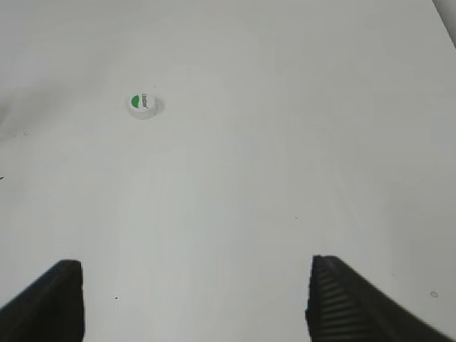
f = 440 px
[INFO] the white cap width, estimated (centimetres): 3.1
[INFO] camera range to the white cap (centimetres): 48.6
